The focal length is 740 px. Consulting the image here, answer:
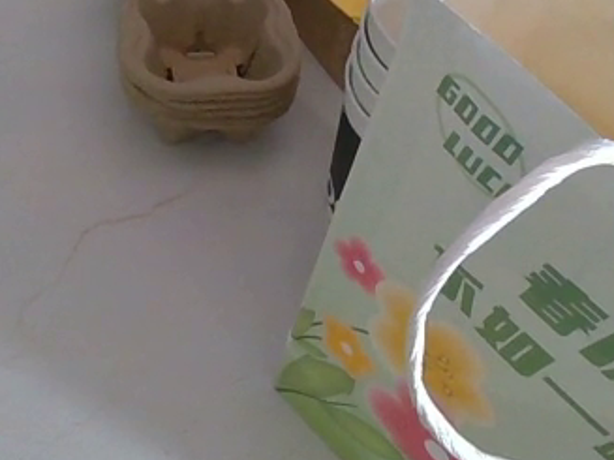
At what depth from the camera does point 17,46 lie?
19.17 inches

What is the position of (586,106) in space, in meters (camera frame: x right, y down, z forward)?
(0.109, -0.049, 0.292)

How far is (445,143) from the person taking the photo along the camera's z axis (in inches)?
7.60

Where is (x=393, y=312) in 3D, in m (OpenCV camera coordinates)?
(0.029, 0.028, 0.259)

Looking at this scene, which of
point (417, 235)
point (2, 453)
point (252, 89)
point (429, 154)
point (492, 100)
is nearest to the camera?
point (492, 100)

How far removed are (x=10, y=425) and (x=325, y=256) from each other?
0.19 meters

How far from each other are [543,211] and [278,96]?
268mm

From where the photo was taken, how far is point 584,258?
0.582ft

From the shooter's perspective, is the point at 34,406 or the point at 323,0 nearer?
the point at 34,406

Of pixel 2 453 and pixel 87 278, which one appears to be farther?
pixel 87 278

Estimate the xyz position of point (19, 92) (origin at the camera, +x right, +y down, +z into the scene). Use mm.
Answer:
(-186, -89, 464)

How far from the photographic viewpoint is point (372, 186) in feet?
0.75

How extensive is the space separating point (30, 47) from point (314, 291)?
12.10 inches

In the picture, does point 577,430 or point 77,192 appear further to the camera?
point 77,192

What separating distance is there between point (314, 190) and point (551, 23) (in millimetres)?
216

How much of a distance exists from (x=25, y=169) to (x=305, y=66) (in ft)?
0.68

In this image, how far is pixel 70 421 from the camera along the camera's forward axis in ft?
1.17

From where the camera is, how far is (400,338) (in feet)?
0.86

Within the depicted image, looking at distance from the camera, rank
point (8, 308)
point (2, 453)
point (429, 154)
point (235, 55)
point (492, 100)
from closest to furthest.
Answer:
point (492, 100)
point (429, 154)
point (2, 453)
point (8, 308)
point (235, 55)

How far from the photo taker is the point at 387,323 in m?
0.27

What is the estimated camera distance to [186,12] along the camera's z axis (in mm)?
456

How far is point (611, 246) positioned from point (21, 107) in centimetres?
39.0

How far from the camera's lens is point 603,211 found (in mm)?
166
